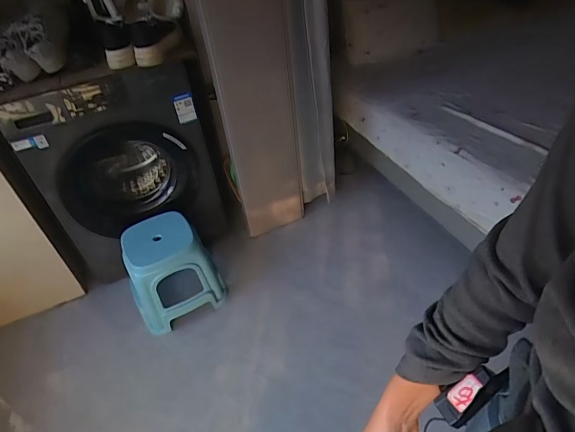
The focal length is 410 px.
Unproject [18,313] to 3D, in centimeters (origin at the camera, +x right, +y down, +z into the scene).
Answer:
(-101.4, 36.8, 156.4)

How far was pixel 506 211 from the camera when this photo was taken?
4.250ft

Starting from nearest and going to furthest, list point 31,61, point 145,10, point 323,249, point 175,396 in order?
point 31,61 < point 175,396 < point 145,10 < point 323,249

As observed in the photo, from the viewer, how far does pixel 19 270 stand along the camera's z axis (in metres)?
1.483

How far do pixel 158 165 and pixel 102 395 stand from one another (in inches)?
36.09

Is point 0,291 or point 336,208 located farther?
point 336,208

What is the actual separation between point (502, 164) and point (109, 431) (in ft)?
4.971

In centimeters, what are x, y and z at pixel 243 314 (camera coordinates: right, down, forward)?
(-16.1, 36.3, 153.1)

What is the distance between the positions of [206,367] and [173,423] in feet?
0.637

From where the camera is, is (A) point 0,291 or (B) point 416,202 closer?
(A) point 0,291

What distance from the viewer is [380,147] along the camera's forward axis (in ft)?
5.718

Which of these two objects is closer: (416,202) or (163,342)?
(163,342)

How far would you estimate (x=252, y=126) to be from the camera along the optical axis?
149.5cm

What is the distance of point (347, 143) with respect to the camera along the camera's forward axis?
2.010 meters

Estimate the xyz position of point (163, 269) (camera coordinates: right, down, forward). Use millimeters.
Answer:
(-415, 180, 1393)

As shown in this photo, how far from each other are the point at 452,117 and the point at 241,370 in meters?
1.218

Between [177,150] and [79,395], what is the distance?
91.0 centimetres

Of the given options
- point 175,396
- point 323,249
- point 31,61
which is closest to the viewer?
point 31,61

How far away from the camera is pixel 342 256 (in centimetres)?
172.5

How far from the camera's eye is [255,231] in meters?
1.798

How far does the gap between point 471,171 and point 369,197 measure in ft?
2.030

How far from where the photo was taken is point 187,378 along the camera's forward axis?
54.72 inches

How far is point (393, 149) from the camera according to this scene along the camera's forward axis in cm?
168.9
